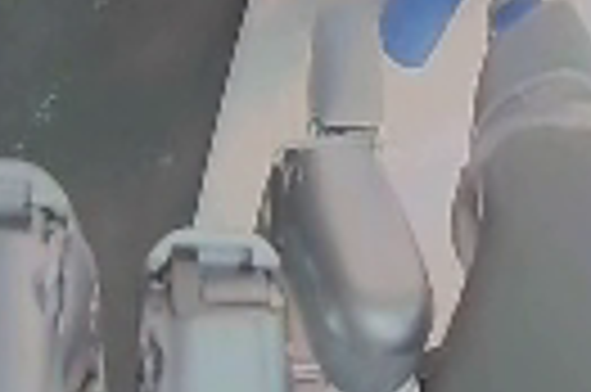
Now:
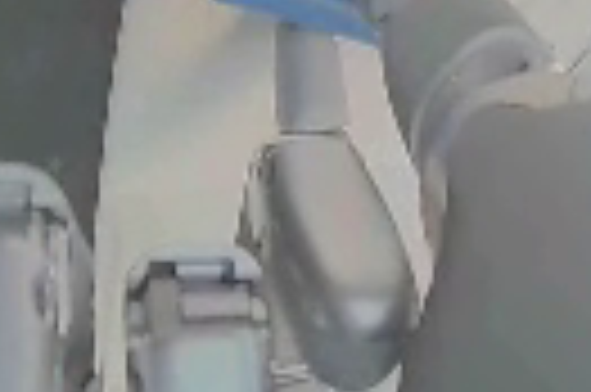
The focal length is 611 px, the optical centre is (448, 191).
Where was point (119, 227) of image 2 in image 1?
[223, 221]
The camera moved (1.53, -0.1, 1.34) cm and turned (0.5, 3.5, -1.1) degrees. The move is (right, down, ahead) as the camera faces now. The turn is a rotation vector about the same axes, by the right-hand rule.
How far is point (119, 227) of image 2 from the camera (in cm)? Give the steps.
In image 1: (223, 221)
Lens distortion: too large to triangulate
Estimated depth: about 16.4 cm
